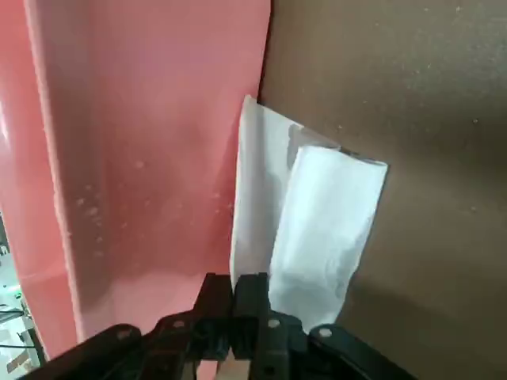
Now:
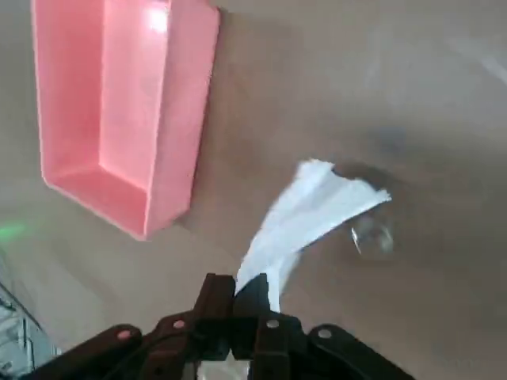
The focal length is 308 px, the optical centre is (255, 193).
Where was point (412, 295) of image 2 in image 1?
out of view
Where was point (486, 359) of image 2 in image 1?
out of view
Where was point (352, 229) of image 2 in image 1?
out of view
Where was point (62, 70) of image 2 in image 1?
[20, 132]
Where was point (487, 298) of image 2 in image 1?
out of view
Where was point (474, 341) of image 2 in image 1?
out of view
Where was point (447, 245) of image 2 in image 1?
out of view
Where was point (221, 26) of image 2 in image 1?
[273, 35]
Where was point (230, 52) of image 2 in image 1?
[294, 103]
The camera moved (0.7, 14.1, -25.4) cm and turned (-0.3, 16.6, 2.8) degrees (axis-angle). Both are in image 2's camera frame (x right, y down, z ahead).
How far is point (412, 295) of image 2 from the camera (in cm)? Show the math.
Match in image 1: out of view, so can't triangulate
Depth by eye ≈ 36.8 cm
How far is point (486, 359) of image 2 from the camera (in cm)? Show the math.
Match in image 1: out of view, so can't triangulate
Depth by eye ≈ 34.7 cm
